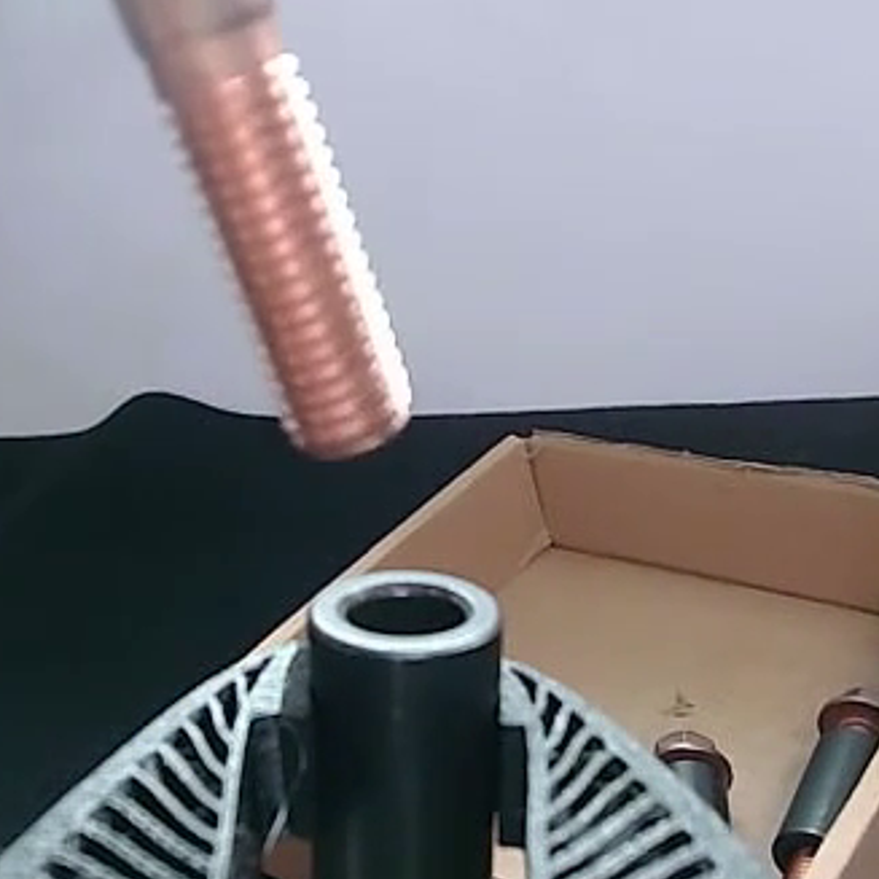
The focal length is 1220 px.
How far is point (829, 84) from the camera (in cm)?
41.0
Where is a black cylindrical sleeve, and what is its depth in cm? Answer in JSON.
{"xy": [404, 807], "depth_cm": 12.2}
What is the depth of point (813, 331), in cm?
45.7
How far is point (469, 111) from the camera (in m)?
0.449
